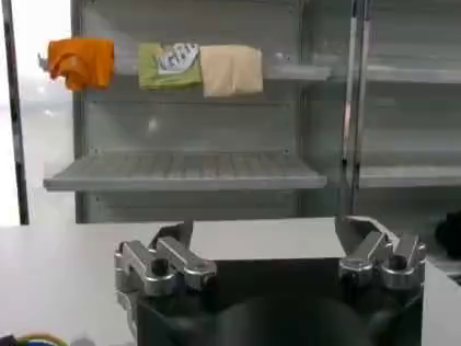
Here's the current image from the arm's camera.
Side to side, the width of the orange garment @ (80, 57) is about 186 millimetres.
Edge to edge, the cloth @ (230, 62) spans 188 millimetres.
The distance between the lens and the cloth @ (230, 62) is 1135 millimetres.
